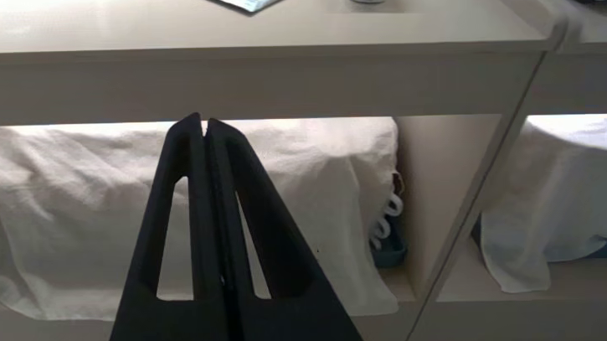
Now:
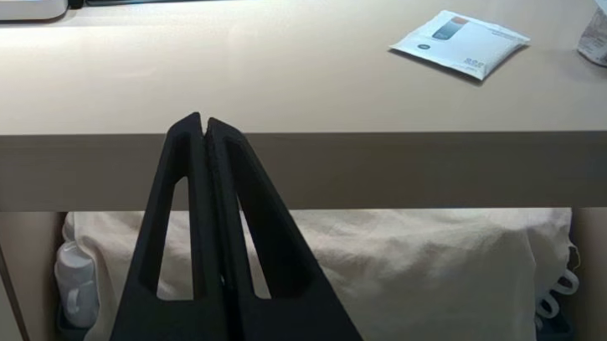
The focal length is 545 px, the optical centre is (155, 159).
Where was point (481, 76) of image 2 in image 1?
[253, 9]
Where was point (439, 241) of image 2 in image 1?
[278, 169]
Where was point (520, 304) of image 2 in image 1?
[347, 222]
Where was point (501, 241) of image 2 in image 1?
[327, 167]
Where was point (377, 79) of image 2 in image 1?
[171, 14]
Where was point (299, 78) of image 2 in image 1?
[109, 14]
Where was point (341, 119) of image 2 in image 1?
[127, 41]
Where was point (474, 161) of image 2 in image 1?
[236, 73]
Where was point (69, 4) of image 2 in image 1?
out of view
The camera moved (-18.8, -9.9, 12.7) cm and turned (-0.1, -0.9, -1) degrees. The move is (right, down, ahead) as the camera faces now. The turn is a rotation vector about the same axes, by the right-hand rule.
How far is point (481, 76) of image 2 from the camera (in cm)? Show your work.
Match in image 1: (253, 9)
Lens distortion: small
Corrected for the turn = (253, 9) rotated by (0.1, 0.9, 1) degrees = (265, 9)
Shift in x = 265 - 481 = -216 px
Pixels from centre = 265 - 155 = 110 px
Depth = (focal length * move right - pixels from centre * move ahead) / shift = (545 * (-18.8) - 110 * 12.7) / (-216) = (-10246 - 1397) / (-216) = -11643 / (-216) = 53.9 cm
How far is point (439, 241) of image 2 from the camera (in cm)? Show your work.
Match in image 1: (278, 169)
Lens distortion: small
Corrected for the turn = (278, 169) rotated by (0.1, 0.9, 1) degrees = (287, 170)
Shift in x = 287 - 439 = -152 px
Pixels from centre = 287 - 155 = 132 px
Depth = (focal length * move right - pixels from centre * move ahead) / shift = (545 * (-18.8) - 132 * 12.7) / (-152) = (-10246 - 1676.4) / (-152) = -11922.4 / (-152) = 78.4 cm
